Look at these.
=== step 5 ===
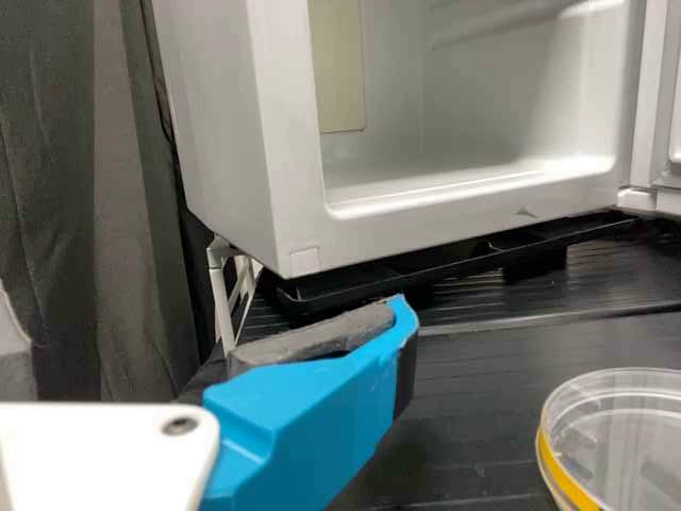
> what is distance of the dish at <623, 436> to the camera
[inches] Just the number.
6.9
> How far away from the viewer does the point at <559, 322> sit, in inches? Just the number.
11.5
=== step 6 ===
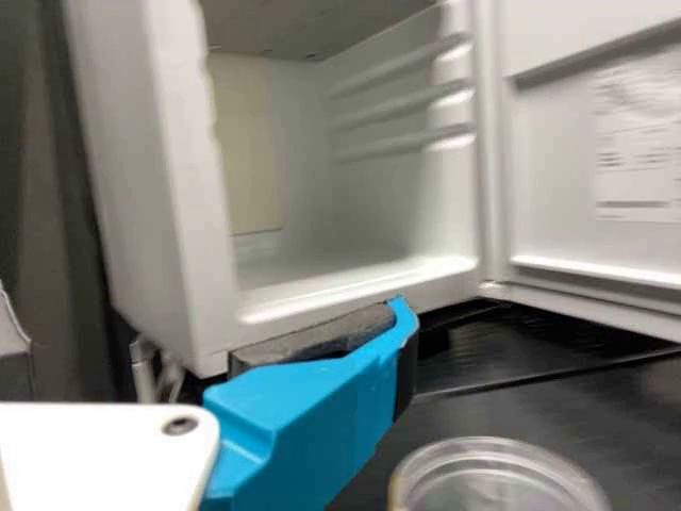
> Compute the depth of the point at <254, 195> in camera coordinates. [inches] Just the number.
25.8
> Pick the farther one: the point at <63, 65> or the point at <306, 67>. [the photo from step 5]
point at <63, 65>
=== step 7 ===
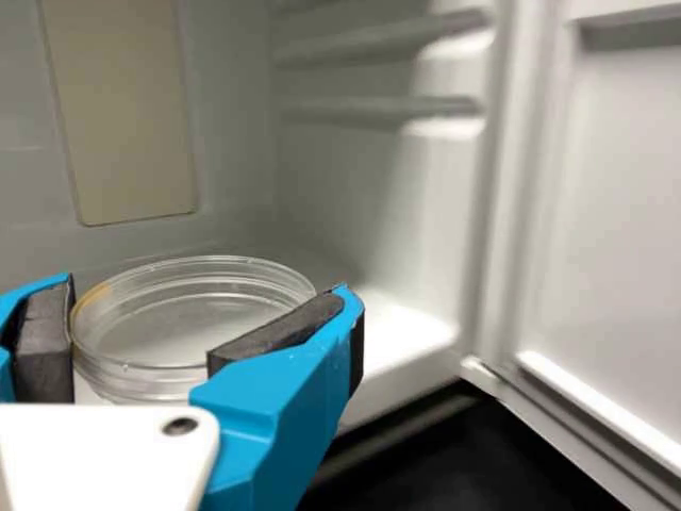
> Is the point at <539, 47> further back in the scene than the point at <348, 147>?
no
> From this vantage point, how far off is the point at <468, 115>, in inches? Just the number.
10.6
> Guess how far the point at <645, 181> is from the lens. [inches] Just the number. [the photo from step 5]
15.4
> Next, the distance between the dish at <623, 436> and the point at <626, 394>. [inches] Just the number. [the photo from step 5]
0.7
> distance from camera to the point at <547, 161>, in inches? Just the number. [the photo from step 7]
9.3
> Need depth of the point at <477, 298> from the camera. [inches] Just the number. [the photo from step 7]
12.0
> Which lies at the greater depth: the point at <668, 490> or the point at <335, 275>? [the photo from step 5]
point at <335, 275>
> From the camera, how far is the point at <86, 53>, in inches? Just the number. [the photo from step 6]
18.4
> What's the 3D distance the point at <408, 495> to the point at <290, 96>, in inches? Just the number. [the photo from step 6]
21.9
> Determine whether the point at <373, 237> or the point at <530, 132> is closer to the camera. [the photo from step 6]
point at <530, 132>
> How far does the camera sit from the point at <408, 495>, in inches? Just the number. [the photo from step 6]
9.2
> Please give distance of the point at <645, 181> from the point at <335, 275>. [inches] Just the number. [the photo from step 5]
10.7
